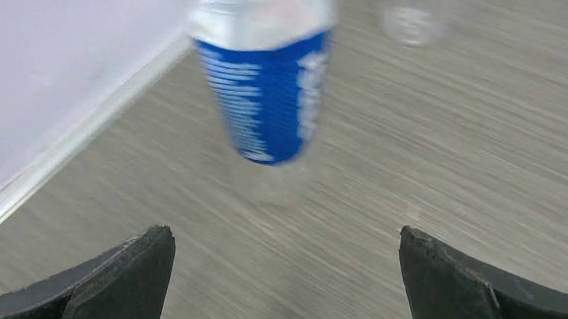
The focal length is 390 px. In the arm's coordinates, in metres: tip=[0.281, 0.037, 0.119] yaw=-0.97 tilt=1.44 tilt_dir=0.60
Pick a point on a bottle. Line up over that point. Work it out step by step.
Bottle: pixel (260, 8)
Where the gripper would land: (287, 312)
Gap right in the image ≈ -0.010 m
Gap up in the image ≈ 0.074 m
Image right, in the arm's axes = (cos(yaw), sin(yaw)) = (cos(-0.97), sin(-0.97)) = (0.565, -0.825)
Image up, in the arm's axes = (-sin(yaw), cos(yaw)) = (0.825, 0.565)
Move = gap right × image right + gap up × image up = -0.010 × (0.565, -0.825) + 0.074 × (0.825, 0.565) = (0.055, 0.050) m
Goal = tip + move = (0.281, 0.037) + (0.055, 0.050) = (0.336, 0.087) m
Distance to move = √(0.055² + 0.050²) = 0.074 m
Lined up before the move (within 0.02 m)? 0.074 ≥ 0.02, so no
